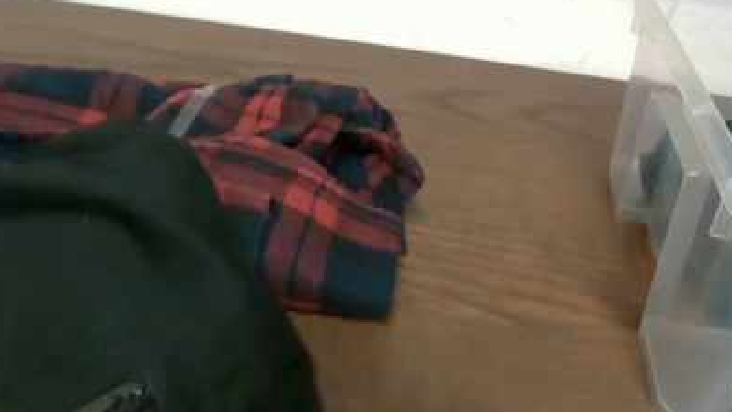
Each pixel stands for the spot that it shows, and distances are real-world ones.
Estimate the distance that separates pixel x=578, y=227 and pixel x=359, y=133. About 0.159 meters
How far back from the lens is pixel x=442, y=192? About 0.413 meters
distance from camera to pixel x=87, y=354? About 0.233 meters
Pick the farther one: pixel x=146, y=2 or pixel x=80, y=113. Pixel x=146, y=2
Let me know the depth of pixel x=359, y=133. About 0.364 meters
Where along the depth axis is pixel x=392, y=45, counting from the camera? About 0.615 meters
